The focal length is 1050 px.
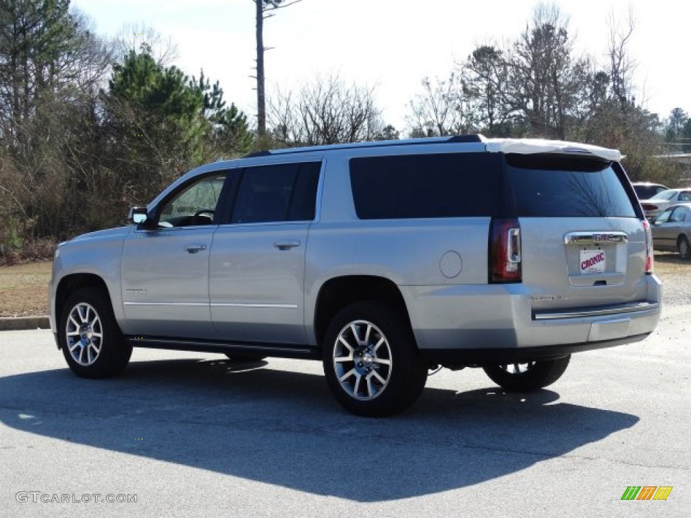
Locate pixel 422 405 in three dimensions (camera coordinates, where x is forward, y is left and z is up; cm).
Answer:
(816, -60, -114)

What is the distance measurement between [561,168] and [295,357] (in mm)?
2468

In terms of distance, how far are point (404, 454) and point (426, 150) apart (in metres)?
2.31

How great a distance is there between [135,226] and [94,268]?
0.57 m

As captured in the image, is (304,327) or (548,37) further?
(548,37)

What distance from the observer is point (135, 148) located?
97.5 feet

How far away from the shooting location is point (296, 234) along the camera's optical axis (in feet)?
26.2

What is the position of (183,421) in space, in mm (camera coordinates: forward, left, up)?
(7621, 1176, -1186)

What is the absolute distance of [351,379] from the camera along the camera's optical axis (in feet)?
25.3

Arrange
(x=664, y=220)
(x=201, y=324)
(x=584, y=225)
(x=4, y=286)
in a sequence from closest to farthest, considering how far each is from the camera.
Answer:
(x=584, y=225), (x=201, y=324), (x=4, y=286), (x=664, y=220)

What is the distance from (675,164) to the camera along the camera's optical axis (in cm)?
4306

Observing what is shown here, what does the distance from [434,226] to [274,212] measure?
1.60m

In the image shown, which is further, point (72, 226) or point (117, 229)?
point (72, 226)

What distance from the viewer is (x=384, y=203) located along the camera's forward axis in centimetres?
766

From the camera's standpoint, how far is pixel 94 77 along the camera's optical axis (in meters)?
48.7

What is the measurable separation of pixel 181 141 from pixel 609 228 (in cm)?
2297

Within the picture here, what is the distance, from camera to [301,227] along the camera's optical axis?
26.3 ft

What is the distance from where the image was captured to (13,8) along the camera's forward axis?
146 ft

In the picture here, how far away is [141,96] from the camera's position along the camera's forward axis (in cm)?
2961

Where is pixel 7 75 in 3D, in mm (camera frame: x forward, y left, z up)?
(44031, 14228, 7703)

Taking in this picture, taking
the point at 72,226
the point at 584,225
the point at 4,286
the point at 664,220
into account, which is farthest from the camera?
the point at 72,226

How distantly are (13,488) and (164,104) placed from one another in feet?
80.6

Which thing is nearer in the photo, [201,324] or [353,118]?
[201,324]
